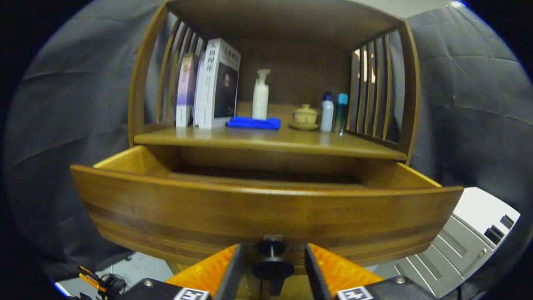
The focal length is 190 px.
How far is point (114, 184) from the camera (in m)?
0.146
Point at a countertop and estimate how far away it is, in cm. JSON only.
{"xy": [267, 140], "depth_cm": 32.1}
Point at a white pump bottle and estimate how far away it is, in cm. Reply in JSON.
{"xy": [260, 94], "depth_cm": 50.1}
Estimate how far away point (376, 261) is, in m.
0.184
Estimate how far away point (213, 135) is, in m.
0.342
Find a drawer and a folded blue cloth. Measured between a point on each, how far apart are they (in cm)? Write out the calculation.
Drawer: pixel (267, 214), depth: about 15.4 cm
Folded blue cloth: pixel (253, 123), depth: about 48.3 cm
Difference in the image plane: about 18.7 cm
Depth difference = 48.3 - 15.4 = 32.9 cm
Straight-line distance = sqrt(difference in the image plane^2 + depth difference^2) = sqrt(18.7^2 + 32.9^2) = 37.8 cm
